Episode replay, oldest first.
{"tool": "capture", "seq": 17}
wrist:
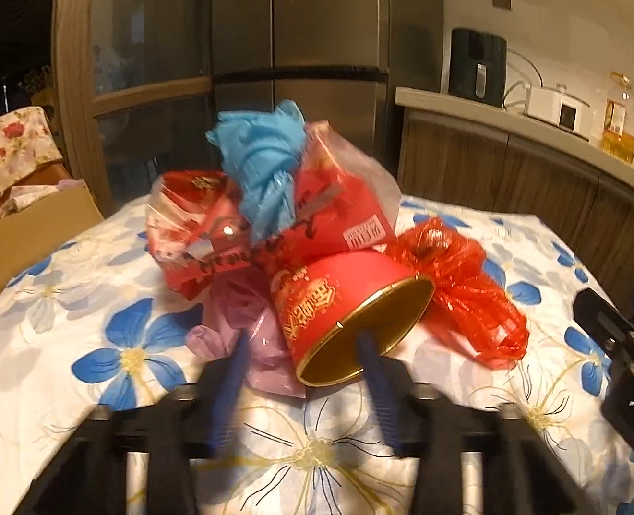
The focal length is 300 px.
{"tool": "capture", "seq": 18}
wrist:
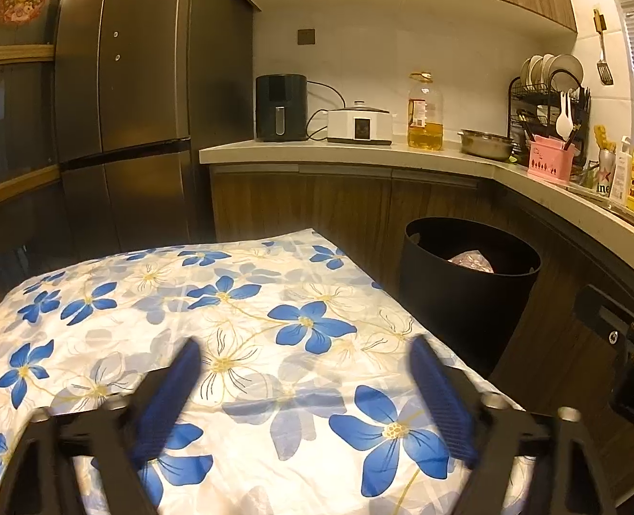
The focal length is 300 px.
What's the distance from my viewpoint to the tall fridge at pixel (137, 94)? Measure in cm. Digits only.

72.7

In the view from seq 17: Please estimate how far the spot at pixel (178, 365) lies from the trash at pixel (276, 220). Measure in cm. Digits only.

10.4

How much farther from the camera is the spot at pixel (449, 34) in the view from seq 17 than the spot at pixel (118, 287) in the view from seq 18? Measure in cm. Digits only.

55.5

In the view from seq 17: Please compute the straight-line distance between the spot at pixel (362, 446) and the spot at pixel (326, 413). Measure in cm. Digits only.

2.7

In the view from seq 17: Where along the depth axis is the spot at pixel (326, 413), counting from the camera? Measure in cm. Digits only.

14.3

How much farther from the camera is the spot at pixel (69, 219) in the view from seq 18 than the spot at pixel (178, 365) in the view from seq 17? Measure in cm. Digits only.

83.3

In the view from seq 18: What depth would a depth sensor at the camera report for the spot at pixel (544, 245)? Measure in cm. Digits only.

54.9

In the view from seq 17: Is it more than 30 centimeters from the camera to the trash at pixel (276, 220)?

no

